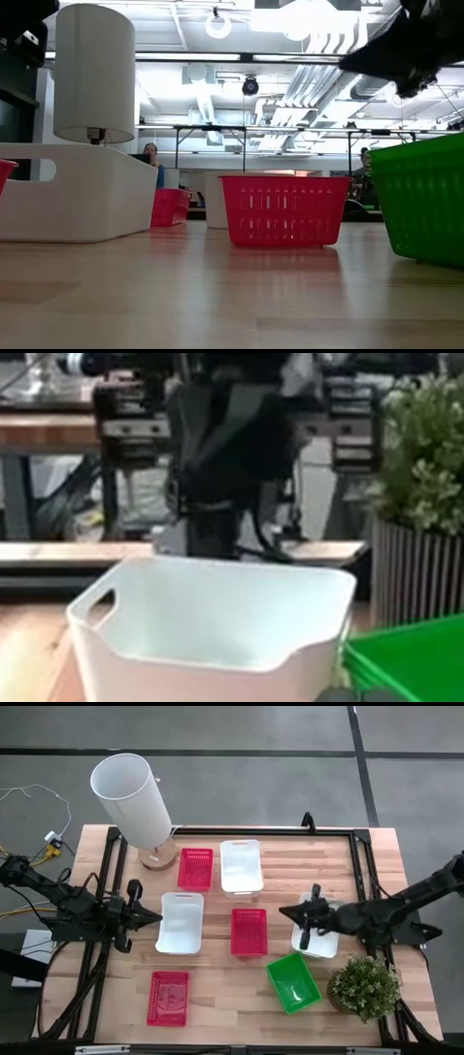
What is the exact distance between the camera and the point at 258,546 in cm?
78.9

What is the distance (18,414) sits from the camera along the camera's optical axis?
1901 millimetres

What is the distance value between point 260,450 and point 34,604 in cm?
36.4

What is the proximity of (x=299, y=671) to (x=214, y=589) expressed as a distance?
0.16m

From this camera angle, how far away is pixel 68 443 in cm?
178.6

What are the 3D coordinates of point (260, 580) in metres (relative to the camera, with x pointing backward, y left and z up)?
(-0.663, -0.026, -0.046)

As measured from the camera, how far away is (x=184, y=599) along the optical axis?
670 millimetres

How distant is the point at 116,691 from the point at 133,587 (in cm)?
11.8

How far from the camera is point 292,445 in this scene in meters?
0.52

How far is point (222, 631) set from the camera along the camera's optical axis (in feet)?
2.20

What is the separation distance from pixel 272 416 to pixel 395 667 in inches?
7.70

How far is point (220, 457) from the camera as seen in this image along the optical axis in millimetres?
541

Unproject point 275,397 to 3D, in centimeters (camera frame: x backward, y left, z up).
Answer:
(-50.6, -2.9, 8.2)

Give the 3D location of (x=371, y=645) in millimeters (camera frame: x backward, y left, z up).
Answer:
(-536, -98, -83)

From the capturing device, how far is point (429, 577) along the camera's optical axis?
2.042 ft

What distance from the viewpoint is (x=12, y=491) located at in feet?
6.23
